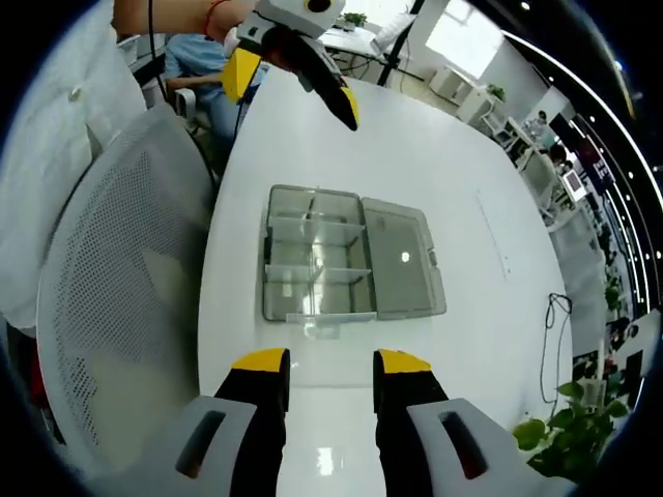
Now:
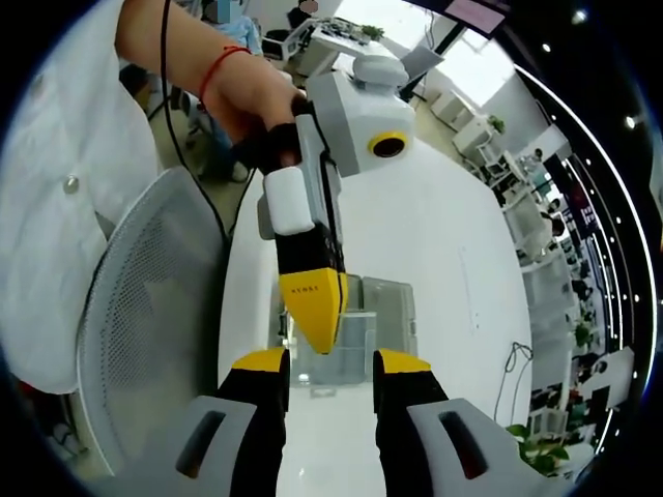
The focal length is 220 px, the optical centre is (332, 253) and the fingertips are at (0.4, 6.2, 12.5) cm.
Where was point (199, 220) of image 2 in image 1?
[185, 158]
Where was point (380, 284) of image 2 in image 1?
[385, 207]
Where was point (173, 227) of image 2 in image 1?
[158, 157]
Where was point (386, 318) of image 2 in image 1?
[398, 245]
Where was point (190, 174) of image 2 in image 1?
[176, 115]
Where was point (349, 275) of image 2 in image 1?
[346, 195]
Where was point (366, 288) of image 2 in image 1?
[367, 211]
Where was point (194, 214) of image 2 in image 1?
[180, 152]
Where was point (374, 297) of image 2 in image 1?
[379, 223]
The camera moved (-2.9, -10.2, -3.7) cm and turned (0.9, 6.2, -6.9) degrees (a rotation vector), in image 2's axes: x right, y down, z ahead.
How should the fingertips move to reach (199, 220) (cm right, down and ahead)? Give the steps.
Same point in image 1: (185, 158)
Lens distortion: too large to triangulate
Depth by eye ≈ 23.4 cm
Right of the camera ≈ -16.5 cm
Down from the camera ≈ -4.1 cm
Offset = (right, down, depth) − fingertips = (-16.5, -4.1, 23.4) − (0.4, 6.2, 12.5) = (-16.9, -10.3, 10.9) cm
Is that point where the fingertips would close? no
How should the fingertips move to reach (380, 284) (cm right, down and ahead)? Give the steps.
Same point in image 1: (385, 207)
Lens distortion: small
Corrected for the turn = (385, 207) rotated by (-0.9, -6.2, 6.9) degrees = (365, 217)
Shift in y = 217 − 284 = -67 px
Pixels from centre = 217 − 253 = -36 px
Depth = (focal length × move down − pixels from centre × move ahead) / shift = (220 × (-10.2) − (-36) × (-3.7)) / (-67) = (-2244 − 133.2) / (-67) = -2377.2 / (-67) = 35.5 cm
Right of the camera ≈ 7.9 cm
Down from the camera ≈ 5.1 cm
Offset = (right, down, depth) − fingertips = (7.9, 5.1, 35.5) − (0.4, 6.2, 12.5) = (7.5, -1.1, 23.0) cm
Is that point where the fingertips would close? no
